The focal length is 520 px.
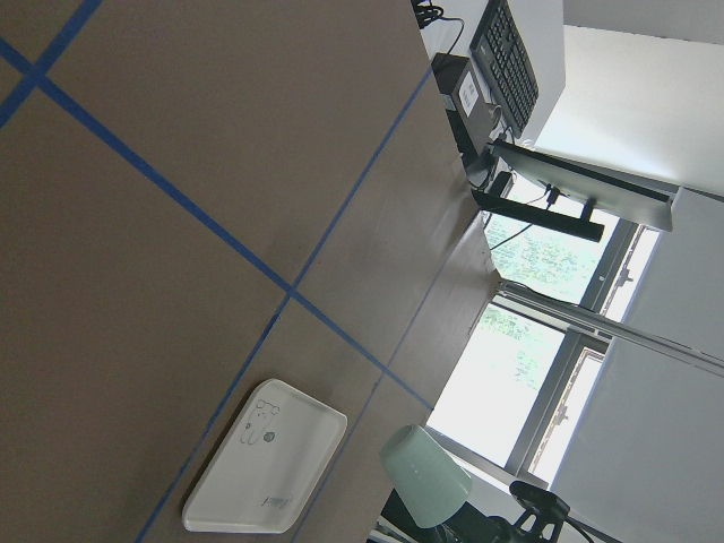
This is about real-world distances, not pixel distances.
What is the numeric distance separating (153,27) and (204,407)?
424 mm

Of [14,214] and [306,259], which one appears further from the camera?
[306,259]

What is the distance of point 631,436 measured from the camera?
89.80 inches

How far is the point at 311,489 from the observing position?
938mm

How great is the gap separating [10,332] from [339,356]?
20.44 inches

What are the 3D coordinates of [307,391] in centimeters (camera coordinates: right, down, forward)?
(-8.7, 18.6, 82.5)

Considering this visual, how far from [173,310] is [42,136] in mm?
217

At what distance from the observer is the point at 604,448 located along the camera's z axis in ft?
7.58

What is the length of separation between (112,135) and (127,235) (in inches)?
3.58

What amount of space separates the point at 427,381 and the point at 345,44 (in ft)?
2.76

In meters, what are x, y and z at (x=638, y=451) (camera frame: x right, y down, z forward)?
(1.187, 0.766, 2.252)

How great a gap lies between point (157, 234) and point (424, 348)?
2.541ft

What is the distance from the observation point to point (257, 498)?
0.81 m

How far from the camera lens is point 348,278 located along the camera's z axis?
2.642 feet

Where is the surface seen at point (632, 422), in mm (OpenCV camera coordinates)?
(1185, 652, 2296)

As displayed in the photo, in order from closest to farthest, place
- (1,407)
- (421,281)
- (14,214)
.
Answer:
(14,214), (1,407), (421,281)

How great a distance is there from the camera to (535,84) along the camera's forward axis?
4.552 ft

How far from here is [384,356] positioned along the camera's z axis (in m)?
1.01

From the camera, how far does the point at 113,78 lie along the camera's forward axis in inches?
16.33

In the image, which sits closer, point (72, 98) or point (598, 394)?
point (72, 98)

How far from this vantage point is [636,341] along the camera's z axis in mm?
1243

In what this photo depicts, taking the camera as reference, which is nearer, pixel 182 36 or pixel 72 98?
pixel 72 98

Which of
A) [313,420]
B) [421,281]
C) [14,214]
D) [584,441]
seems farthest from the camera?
[584,441]
